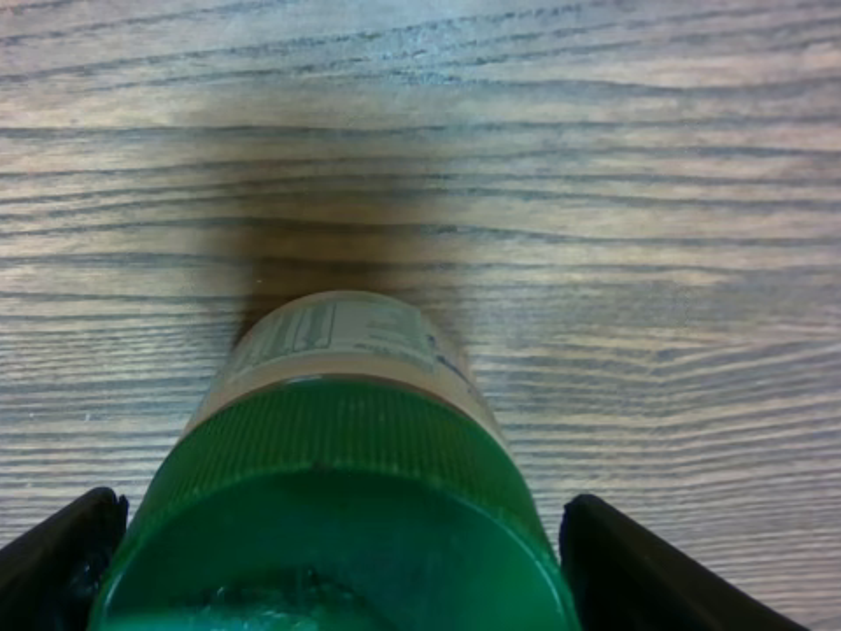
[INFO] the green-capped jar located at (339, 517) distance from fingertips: 0.03 metres.
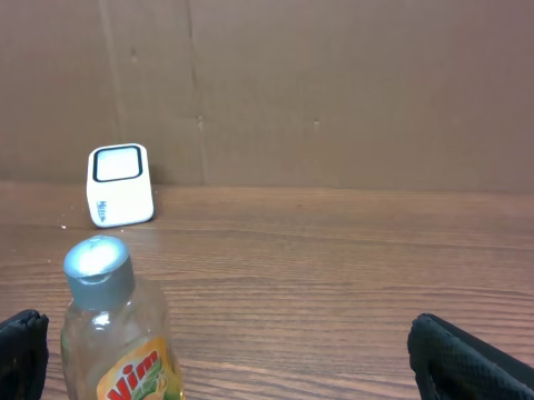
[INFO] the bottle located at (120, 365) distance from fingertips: 0.12 metres.
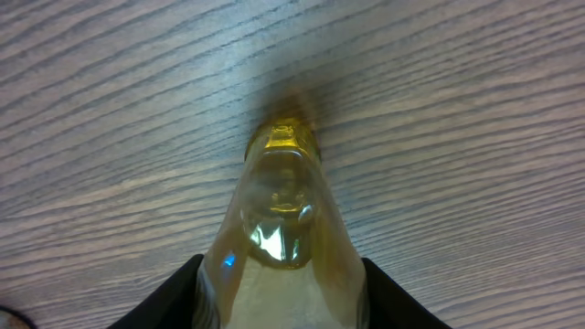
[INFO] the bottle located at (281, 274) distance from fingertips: 0.02 metres.
